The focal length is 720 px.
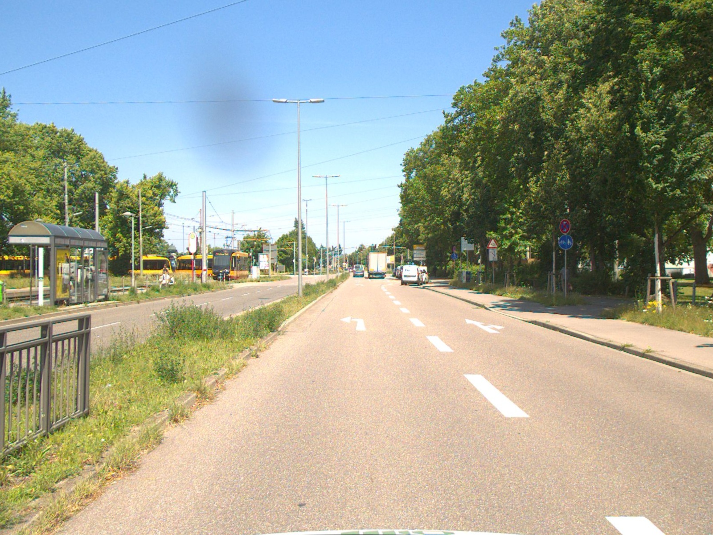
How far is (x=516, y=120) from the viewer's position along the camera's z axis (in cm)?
4174

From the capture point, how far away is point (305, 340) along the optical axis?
15377mm

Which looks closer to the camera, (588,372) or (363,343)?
(588,372)

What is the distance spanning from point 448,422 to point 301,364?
4.51 m

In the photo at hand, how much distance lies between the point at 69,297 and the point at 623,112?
899 inches

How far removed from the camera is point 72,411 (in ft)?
21.5

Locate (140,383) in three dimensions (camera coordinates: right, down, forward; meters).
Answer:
(-2.59, 1.32, 8.64)

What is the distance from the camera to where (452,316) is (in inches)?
939

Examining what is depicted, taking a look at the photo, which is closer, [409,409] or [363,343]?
[409,409]

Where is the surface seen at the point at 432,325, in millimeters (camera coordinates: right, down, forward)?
(2093, 1521, 19859)

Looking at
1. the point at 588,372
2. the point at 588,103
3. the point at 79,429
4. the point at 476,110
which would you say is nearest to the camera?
the point at 79,429

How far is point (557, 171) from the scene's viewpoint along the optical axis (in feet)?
119

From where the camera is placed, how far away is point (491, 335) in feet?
55.3

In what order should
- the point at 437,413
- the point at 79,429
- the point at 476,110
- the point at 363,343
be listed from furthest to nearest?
the point at 476,110 > the point at 363,343 > the point at 437,413 > the point at 79,429

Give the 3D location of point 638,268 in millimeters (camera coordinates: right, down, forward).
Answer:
(13541, 29, 34446)

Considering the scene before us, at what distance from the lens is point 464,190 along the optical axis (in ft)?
213

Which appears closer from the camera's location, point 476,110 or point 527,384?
point 527,384

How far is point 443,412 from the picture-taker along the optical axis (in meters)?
7.63

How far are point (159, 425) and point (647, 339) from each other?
1190 cm

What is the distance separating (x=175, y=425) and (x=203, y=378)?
4.88 ft

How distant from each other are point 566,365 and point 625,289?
25168mm

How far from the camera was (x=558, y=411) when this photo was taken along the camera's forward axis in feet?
25.6

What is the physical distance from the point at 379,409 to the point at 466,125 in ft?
159
